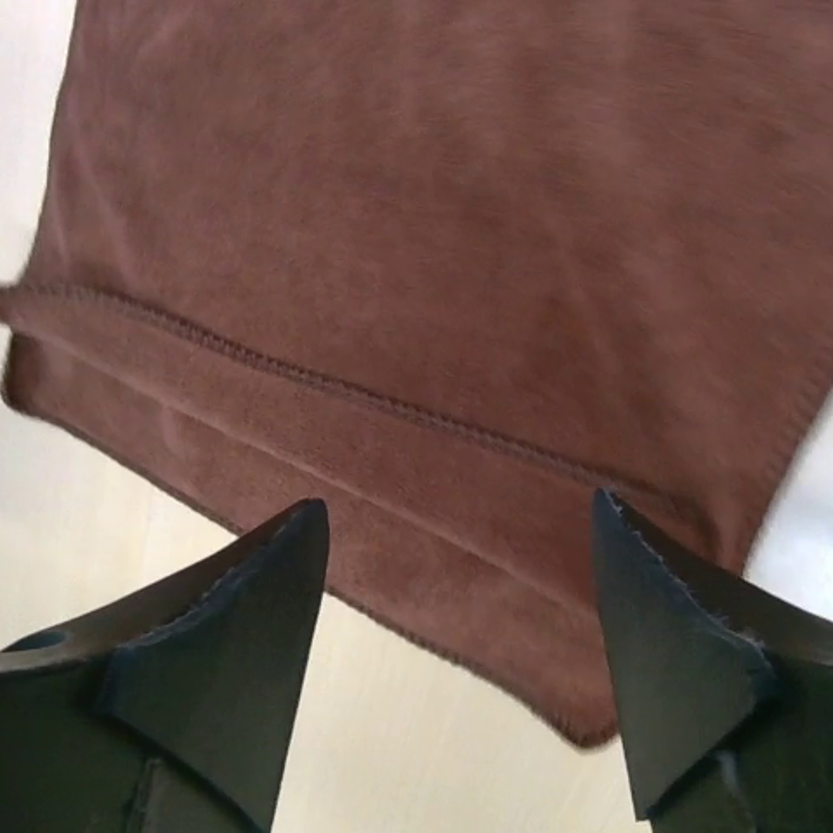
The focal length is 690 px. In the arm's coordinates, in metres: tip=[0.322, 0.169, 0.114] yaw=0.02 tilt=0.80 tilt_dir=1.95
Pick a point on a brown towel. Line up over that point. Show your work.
Brown towel: pixel (438, 268)
Where the gripper would land: (549, 450)
Error right in the image: about -0.036 m
Error up in the image: about 0.059 m
Image right, in the arm's axes = (cos(yaw), sin(yaw)) = (cos(0.02), sin(0.02)) = (1.000, 0.020)
Image up, in the arm's axes = (-sin(yaw), cos(yaw)) = (-0.020, 1.000)
Move = error right * image right + error up * image up = -0.036 * (1.000, 0.020) + 0.059 * (-0.020, 1.000) = (-0.037, 0.058) m
Target = tip + move = (0.322, 0.169) + (-0.037, 0.058) = (0.285, 0.227) m
Length of the move = sqrt((-0.037)^2 + 0.058^2) = 0.069 m
Lined up to begin with (within 0.02 m)? 0.069 >= 0.02, so no
